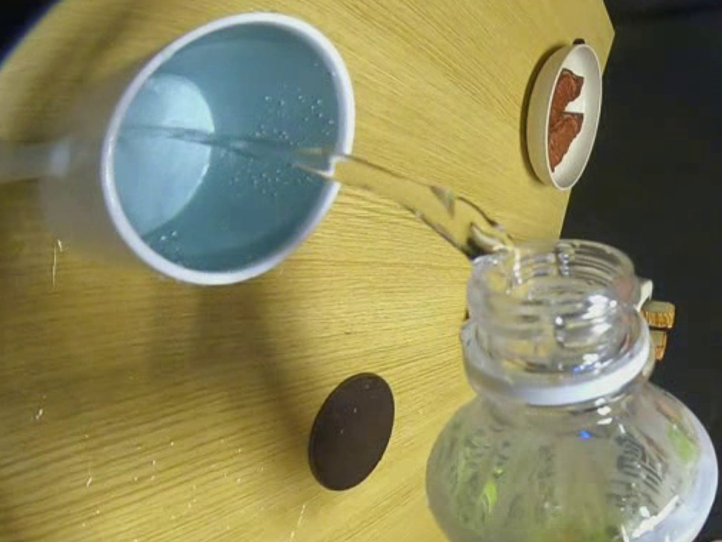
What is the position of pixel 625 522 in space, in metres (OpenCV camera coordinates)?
(0.042, 0.050, 0.060)

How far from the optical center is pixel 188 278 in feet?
0.473

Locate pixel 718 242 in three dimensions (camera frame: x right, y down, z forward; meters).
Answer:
(0.487, -0.067, 0.520)

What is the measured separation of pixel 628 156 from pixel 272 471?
67.6 centimetres

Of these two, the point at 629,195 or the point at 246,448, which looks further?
the point at 629,195

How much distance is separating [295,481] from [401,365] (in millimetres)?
149

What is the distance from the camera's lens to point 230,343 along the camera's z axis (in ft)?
0.843

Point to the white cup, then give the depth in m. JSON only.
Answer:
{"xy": [232, 149], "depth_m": 0.174}

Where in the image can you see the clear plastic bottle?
(574,464)

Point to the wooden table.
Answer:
[129, 492]

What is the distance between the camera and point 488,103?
0.410m

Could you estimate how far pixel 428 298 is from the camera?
0.415m

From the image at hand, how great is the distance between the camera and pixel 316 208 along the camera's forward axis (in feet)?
0.432

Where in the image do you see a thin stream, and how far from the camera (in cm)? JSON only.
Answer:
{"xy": [388, 183], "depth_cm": 33.4}

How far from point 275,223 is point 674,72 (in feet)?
2.568

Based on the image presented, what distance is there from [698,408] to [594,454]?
0.627 meters

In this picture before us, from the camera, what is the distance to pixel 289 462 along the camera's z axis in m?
0.303

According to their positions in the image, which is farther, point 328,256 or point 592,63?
point 592,63

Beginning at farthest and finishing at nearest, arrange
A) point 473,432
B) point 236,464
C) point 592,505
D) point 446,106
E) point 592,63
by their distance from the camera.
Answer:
point 592,63
point 446,106
point 236,464
point 473,432
point 592,505

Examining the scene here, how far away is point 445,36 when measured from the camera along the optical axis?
32.9 cm

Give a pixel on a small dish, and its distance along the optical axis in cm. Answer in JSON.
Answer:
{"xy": [562, 113], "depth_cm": 51.6}

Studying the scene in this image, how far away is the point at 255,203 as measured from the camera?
0.503 ft

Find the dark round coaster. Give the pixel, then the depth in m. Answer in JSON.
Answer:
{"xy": [352, 431], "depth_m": 0.355}
